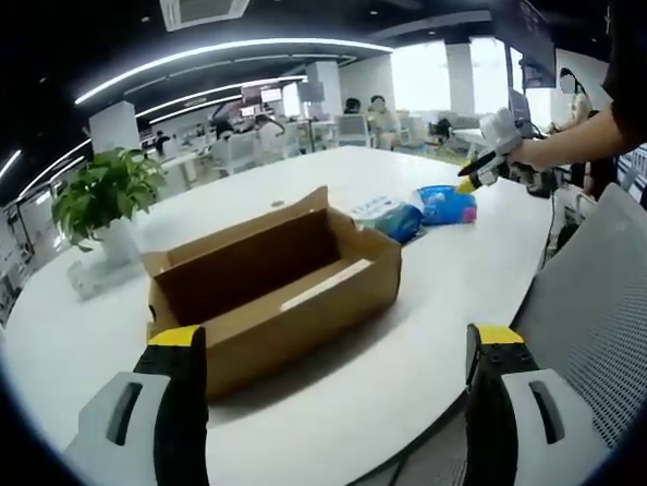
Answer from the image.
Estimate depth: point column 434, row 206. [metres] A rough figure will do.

Maybe 0.42 metres.

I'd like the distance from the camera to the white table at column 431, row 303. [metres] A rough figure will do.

Approximately 0.28 metres.

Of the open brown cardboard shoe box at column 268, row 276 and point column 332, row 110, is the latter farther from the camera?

yep

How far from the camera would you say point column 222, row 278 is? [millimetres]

305 millimetres.

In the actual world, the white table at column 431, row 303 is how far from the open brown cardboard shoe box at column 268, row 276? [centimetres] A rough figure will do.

Roughly 24 centimetres in a straight line.

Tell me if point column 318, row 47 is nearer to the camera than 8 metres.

yep

